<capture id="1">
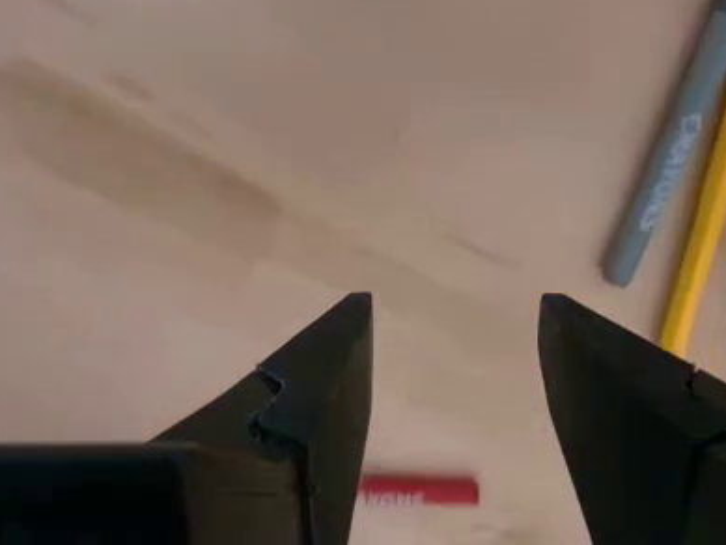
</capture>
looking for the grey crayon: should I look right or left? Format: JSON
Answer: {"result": "right"}
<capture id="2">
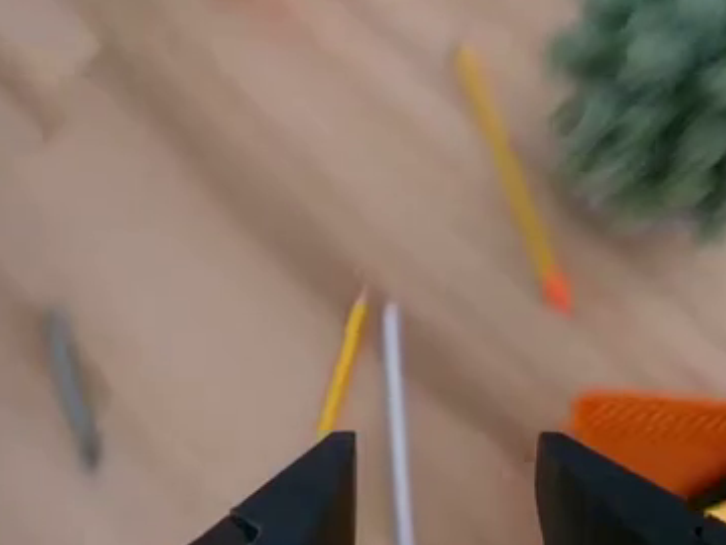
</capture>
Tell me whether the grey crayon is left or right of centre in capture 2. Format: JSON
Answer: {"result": "left"}
